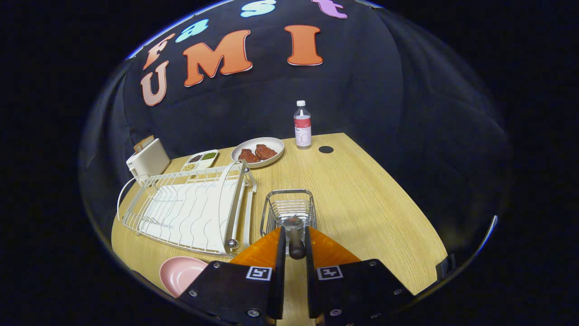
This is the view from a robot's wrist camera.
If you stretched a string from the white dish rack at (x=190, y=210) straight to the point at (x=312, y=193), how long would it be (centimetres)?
~30.6 centimetres
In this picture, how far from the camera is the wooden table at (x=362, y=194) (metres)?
~0.308 metres
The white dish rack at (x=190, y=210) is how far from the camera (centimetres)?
~28.6 centimetres
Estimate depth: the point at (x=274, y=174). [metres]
~0.399 metres
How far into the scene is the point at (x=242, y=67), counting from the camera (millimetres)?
~436 millimetres
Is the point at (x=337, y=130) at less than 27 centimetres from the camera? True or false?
False
